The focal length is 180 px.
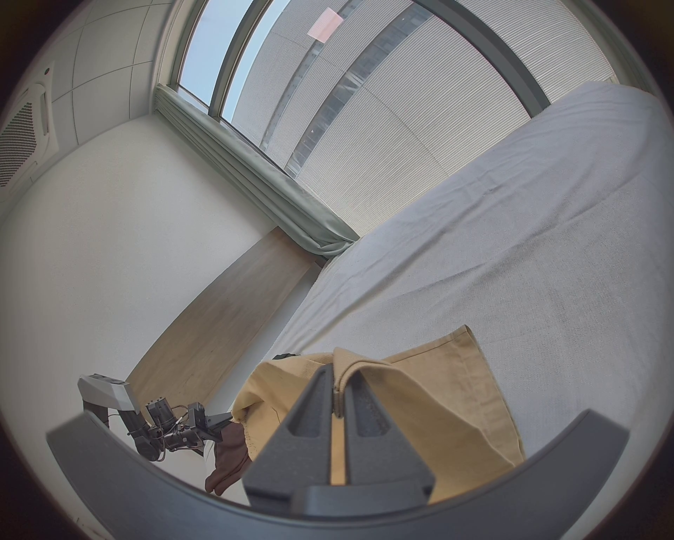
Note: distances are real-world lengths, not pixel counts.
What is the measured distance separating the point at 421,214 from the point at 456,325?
0.552m

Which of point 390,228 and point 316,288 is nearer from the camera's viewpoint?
point 390,228

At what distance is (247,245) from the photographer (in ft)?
3.790

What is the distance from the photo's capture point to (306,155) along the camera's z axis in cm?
106.7

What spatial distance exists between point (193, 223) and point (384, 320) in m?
1.290

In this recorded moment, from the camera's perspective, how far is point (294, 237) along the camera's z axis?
49.90 inches

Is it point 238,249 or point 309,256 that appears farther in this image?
point 309,256

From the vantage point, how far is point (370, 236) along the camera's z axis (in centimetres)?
102.0

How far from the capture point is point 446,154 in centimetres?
75.0

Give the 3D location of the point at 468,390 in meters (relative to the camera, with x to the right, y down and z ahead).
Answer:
(0.144, 0.131, 0.149)

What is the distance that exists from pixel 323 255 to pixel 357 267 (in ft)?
1.968

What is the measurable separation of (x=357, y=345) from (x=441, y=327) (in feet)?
0.642

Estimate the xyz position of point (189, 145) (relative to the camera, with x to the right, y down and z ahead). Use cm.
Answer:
(-129.9, -110.7, 111.9)

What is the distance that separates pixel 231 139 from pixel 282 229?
2.522ft

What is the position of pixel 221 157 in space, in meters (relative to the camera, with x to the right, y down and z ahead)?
(-0.860, -0.845, 1.080)

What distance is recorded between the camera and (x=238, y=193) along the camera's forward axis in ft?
4.175

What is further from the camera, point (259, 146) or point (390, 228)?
point (259, 146)

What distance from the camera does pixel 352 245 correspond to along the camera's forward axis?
1213 millimetres

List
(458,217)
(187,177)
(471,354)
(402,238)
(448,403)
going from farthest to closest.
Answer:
(187,177)
(402,238)
(458,217)
(471,354)
(448,403)

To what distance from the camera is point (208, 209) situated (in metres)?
1.086

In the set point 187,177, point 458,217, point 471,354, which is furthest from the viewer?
point 187,177

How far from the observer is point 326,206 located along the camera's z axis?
1.225 m

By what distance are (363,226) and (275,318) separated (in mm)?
826
